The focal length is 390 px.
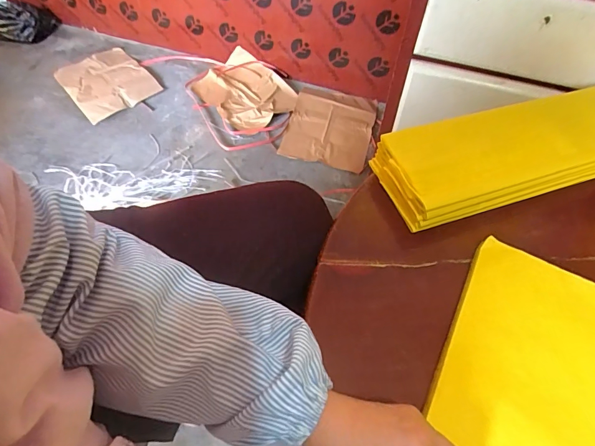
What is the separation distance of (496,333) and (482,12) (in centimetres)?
47.0

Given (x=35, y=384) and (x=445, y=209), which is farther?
(x=445, y=209)

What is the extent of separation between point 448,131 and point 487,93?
25.0 cm

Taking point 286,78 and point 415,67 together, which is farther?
point 286,78

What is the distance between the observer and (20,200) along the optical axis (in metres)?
0.23

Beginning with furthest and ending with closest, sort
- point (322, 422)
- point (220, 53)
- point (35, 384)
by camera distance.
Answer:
point (220, 53) > point (322, 422) > point (35, 384)

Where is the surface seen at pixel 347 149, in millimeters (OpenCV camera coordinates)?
(163, -239, 1263)

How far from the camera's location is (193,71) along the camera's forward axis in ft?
4.74

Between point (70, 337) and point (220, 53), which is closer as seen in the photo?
point (70, 337)

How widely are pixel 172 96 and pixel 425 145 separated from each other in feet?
3.83

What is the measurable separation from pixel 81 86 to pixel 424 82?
1280 mm

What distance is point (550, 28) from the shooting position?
55.8 centimetres

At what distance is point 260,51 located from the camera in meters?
1.42

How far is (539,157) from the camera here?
18.65 inches

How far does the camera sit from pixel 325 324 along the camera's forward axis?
1.329 feet

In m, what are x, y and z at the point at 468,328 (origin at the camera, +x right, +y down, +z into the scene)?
(0.172, 0.106, 0.388)

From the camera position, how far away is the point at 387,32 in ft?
3.95

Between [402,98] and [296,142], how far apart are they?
0.57 meters

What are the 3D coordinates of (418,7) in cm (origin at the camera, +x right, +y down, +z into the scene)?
(19.2, -34.1, 61.2)

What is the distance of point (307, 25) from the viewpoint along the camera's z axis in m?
1.28

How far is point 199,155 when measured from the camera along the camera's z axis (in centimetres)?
122.2

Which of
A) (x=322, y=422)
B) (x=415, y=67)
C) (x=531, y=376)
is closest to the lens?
(x=322, y=422)

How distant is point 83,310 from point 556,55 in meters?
0.70
